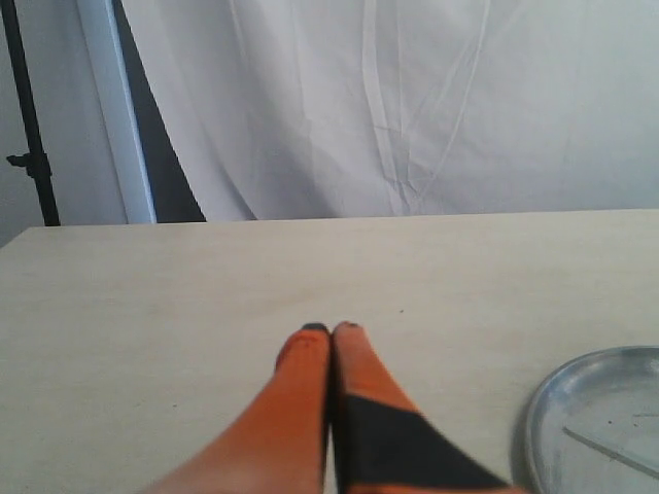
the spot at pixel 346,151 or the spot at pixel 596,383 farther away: The spot at pixel 346,151.
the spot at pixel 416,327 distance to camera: 43 centimetres.
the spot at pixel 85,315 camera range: 47 centimetres.
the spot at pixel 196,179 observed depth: 71 centimetres.
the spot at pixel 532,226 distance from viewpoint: 60 centimetres.
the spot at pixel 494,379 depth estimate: 37 centimetres.
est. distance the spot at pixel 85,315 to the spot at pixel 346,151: 39 centimetres.
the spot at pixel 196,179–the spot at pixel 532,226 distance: 44 centimetres.
